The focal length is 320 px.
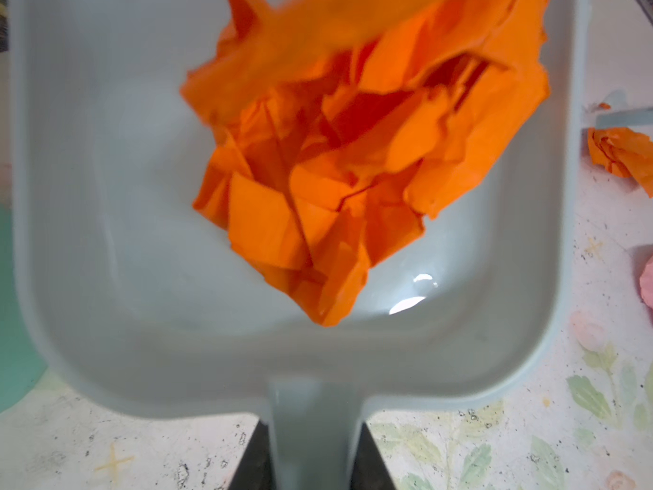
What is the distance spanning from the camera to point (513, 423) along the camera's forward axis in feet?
1.064

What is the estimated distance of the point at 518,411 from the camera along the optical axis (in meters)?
0.328

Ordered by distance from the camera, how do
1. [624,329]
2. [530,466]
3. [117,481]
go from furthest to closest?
[624,329], [530,466], [117,481]

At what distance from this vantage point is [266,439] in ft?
0.270

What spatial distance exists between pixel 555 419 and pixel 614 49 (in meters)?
0.459

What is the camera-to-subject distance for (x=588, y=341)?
0.354 m

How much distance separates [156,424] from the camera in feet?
0.923

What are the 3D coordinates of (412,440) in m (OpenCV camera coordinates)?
(0.081, 0.174, 0.308)

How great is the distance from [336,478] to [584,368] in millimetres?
388

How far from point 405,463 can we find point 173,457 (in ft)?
0.698

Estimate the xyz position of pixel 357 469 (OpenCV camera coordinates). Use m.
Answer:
(0.007, 0.050, 0.075)

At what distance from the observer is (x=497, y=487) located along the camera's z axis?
1.015 feet

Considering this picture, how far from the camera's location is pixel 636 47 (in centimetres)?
46.1

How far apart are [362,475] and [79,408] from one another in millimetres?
321

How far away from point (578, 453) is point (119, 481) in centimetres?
43.2

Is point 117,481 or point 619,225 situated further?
point 619,225

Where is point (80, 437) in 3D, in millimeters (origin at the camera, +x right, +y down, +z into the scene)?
(-219, 160, 271)

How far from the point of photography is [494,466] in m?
0.313

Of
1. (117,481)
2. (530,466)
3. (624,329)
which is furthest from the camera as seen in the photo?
(624,329)

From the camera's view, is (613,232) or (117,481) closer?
(117,481)

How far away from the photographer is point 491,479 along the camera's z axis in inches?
12.21

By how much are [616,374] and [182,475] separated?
442mm
